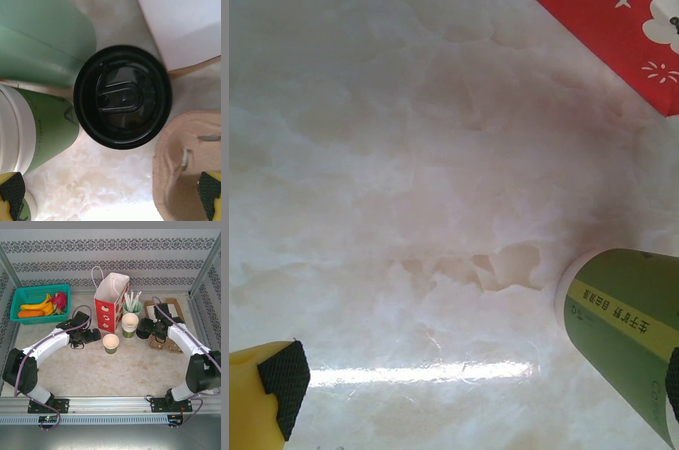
Q1. Check whether the end effector's approach axis comes within 4.4 centimeters of the lidless cup seen at (640, 309).
(a) Yes (b) No
A1. b

Q2. What's the approach-axis offset to the lidless cup seen at (640, 309) from the fingertips?
(a) 4.9 centimeters (b) 8.4 centimeters (c) 2.9 centimeters (d) 14.2 centimeters
A2. a

